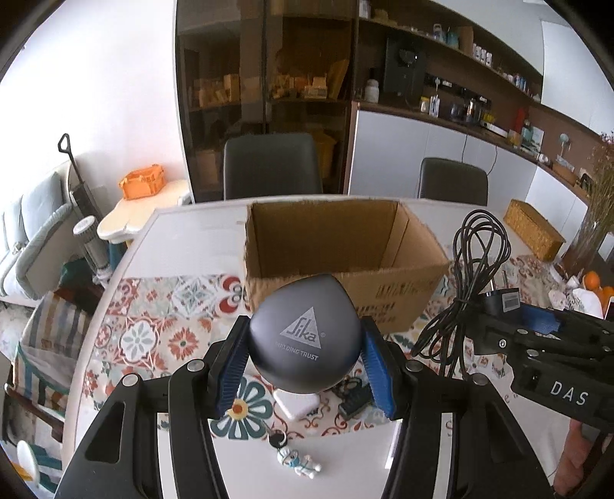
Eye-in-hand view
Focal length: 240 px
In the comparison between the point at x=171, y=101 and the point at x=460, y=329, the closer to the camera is the point at x=460, y=329.
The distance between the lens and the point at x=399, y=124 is 90.9 centimetres.
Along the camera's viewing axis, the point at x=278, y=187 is 90.6 centimetres out.
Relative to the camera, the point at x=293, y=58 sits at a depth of 83.2 centimetres.
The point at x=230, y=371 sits 8.1 centimetres from the camera.
